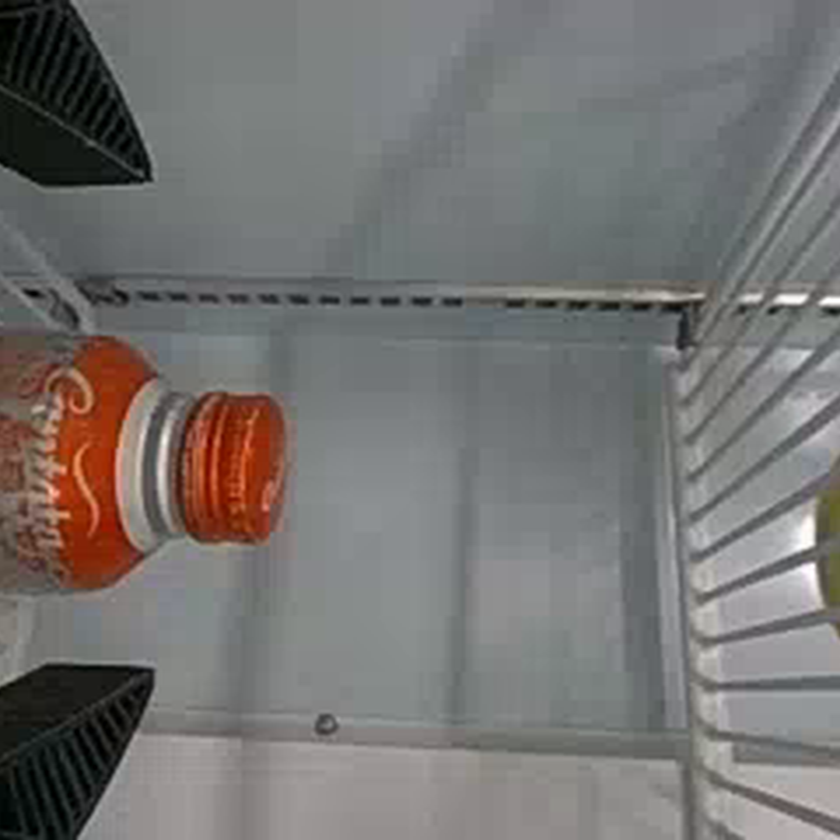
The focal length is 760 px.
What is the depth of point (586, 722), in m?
0.322
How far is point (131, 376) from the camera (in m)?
0.182
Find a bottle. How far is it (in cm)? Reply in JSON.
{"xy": [12, 463], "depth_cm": 16.2}
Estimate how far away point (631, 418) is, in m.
0.362
